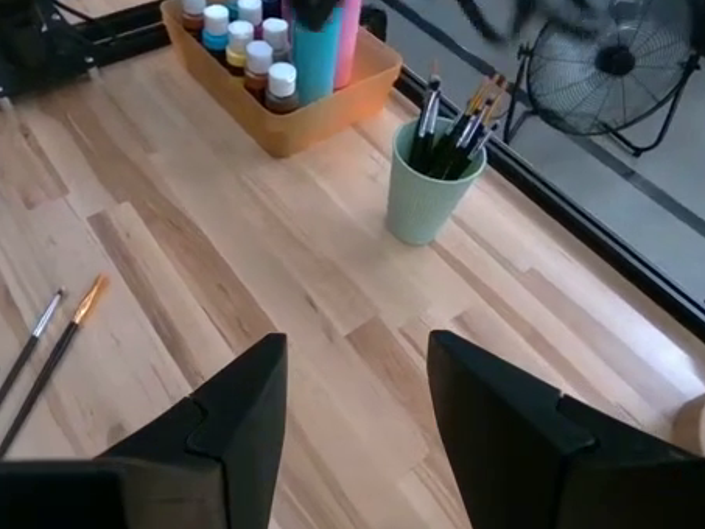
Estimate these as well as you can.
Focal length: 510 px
**Question:** How far off is the orange tray at (332, 115) from whoever took this picture?
1) 35 inches
2) 22 inches
**Answer:** 2) 22 inches

**Question:** Estimate depth: the point at (240, 335).
1) 5 inches
2) 17 inches
3) 9 inches
4) 31 inches
**Answer:** 2) 17 inches

**Question:** How far does the camera sit from the point at (548, 50)?
1) 66 inches
2) 110 inches
3) 40 inches
**Answer:** 1) 66 inches

**Question:** Next, the distance between the point at (279, 151) and the orange tray at (332, 115).
1) 5 inches
2) 3 inches
3) 2 inches
4) 7 inches
**Answer:** 2) 3 inches

**Question:** The green cup at (433, 185) further away than the point at (84, 22)?
1) Yes
2) No
**Answer:** 2) No

